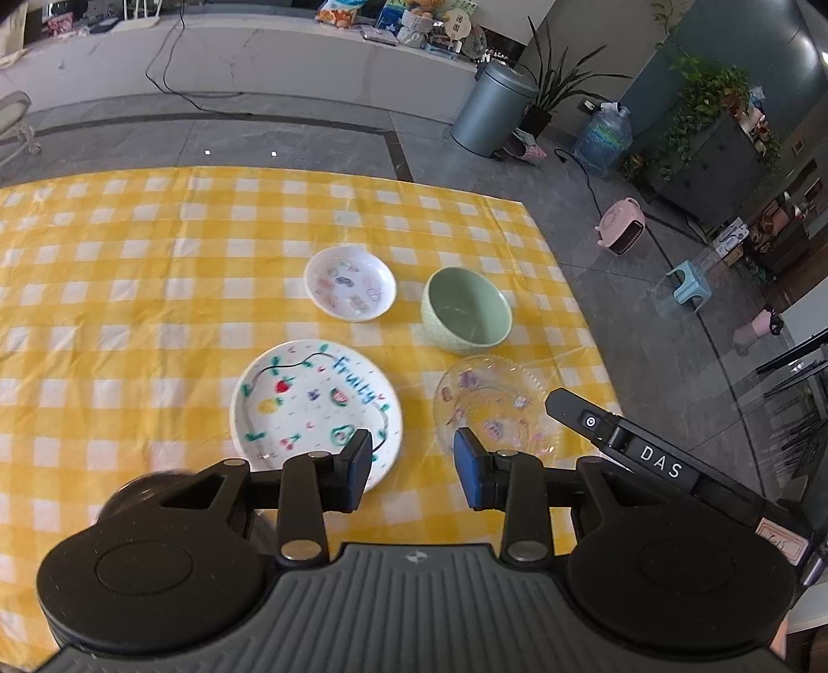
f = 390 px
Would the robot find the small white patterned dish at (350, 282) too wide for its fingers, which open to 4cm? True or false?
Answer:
true
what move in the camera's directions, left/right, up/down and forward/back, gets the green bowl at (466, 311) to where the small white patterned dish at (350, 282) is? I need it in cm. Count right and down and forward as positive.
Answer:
(-12.7, -2.9, -2.2)
